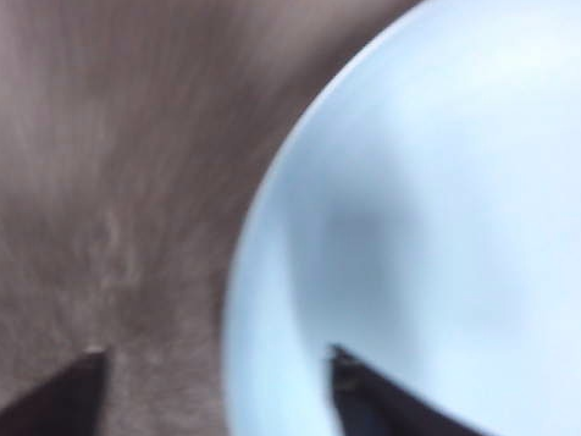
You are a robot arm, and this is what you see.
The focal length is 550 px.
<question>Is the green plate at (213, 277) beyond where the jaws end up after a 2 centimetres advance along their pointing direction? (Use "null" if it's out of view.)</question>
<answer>null</answer>
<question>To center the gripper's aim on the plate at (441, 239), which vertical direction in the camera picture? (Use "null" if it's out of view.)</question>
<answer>up</answer>
